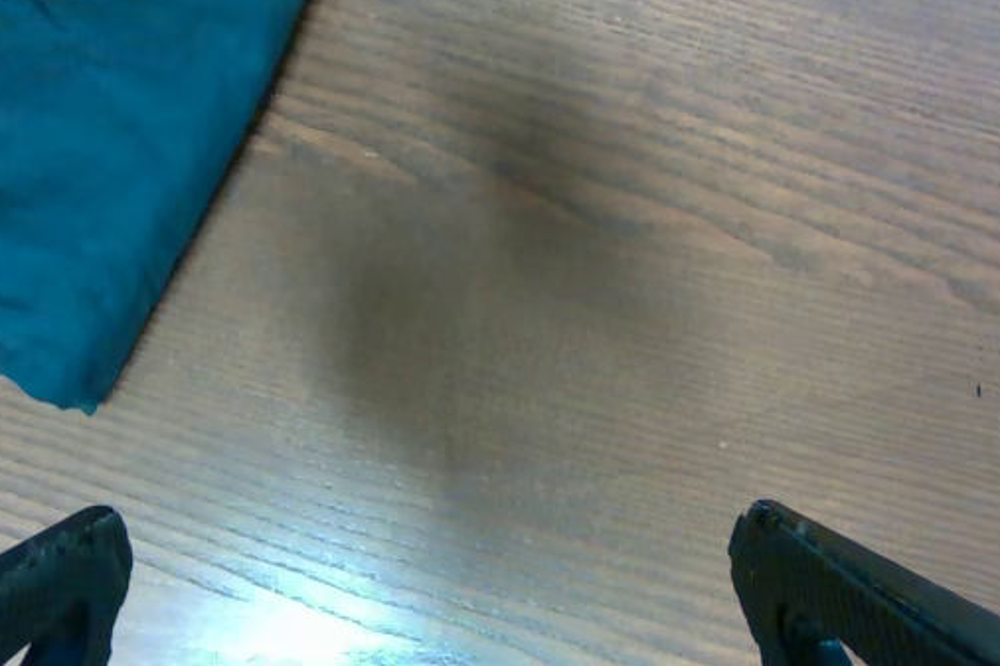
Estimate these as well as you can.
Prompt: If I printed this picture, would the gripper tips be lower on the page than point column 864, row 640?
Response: No.

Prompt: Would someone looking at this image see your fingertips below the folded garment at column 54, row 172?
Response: Yes.

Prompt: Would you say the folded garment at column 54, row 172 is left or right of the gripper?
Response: Left!

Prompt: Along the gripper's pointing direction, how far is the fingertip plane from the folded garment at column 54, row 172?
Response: 15.8cm along the approach axis.

